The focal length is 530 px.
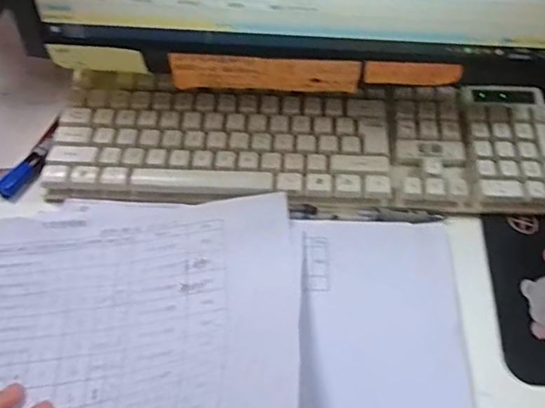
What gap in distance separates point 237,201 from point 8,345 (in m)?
0.182

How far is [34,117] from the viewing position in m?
0.492

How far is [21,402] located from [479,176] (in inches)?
14.24

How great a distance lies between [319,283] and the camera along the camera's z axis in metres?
0.394

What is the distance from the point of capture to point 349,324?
1.237ft

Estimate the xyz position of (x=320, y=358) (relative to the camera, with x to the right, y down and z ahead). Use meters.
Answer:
(0.033, 0.100, 0.362)

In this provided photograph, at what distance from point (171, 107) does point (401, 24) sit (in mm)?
207

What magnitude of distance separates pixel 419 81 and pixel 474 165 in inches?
3.36

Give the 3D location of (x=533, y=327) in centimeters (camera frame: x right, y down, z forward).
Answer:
(18.6, 8.6, 37.3)

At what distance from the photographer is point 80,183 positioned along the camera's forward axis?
43.8 cm

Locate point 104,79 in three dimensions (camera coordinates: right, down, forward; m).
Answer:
(-0.150, -0.115, 0.479)

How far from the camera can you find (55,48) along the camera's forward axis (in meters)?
0.424

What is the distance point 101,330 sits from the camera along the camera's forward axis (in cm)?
38.0

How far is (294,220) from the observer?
42.2 cm

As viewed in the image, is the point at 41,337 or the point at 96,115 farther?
the point at 96,115

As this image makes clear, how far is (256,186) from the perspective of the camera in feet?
1.410

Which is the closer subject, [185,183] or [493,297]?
[493,297]

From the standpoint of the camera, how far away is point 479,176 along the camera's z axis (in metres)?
0.424

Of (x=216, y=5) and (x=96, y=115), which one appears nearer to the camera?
(x=216, y=5)

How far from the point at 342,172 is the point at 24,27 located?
28.1cm

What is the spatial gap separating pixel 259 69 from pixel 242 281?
16.8 centimetres
